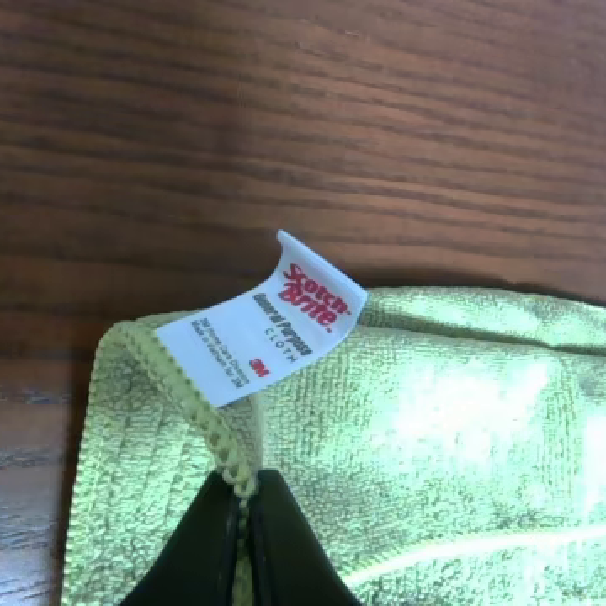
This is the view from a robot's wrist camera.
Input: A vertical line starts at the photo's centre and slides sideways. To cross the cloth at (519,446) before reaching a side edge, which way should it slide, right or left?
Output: right
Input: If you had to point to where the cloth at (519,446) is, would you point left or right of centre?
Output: right
